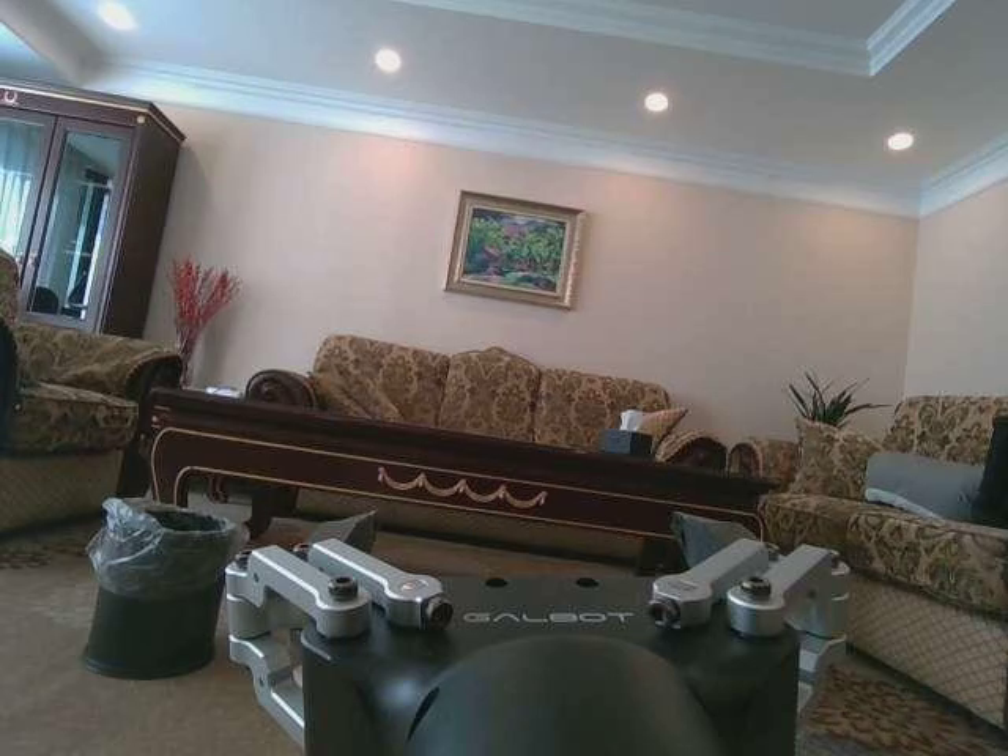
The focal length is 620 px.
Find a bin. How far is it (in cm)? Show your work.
Position in the image: (159, 585)
Opposite edges: (132, 678), (174, 507)
Apparent size = sqrt((174 - 132)^2 + (678 - 507)^2) = 176 px
True size ≈ 32.5 cm
Depth = focal length * true size / apparent size = 620 * 32.5 / 176 = 114.5 cm
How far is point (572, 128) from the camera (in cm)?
386.2
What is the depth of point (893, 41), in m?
2.78
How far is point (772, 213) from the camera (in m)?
3.90
